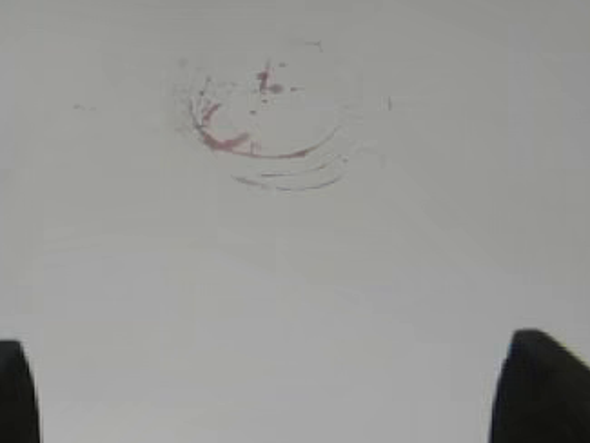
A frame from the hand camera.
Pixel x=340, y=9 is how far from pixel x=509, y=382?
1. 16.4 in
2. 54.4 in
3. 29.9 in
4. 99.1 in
1.

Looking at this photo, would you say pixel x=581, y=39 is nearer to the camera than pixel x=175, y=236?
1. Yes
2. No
2.

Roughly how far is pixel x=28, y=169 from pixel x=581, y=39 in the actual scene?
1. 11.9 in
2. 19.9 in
1.

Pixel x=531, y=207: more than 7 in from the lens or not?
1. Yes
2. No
1.

